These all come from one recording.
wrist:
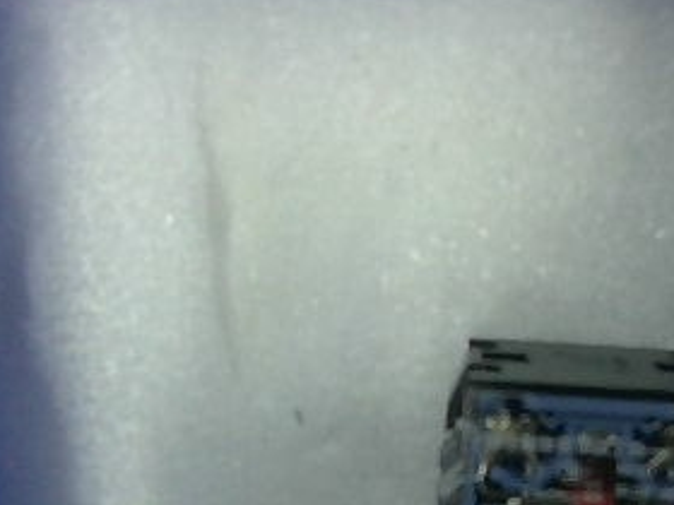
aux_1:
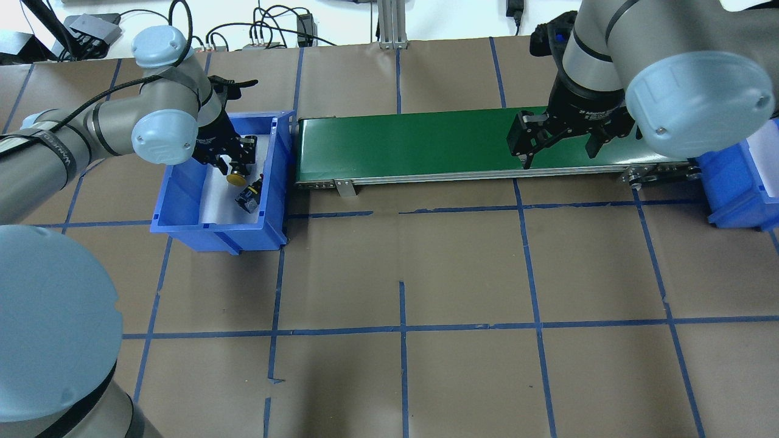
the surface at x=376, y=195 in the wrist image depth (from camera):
16.9cm
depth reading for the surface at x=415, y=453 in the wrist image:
17.6cm
